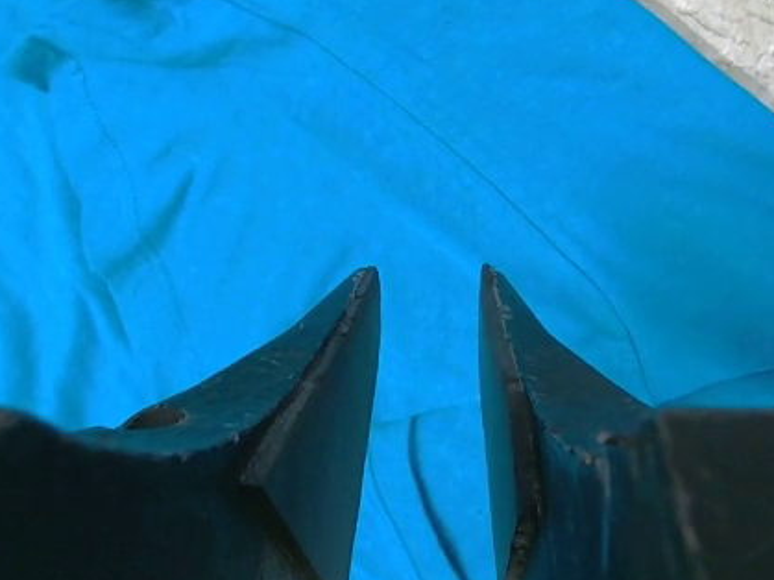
Please say distance from gripper finger tip until the cloth near <209, 43>. Report lengths in millimeters.
Answer:
About 135 millimeters.
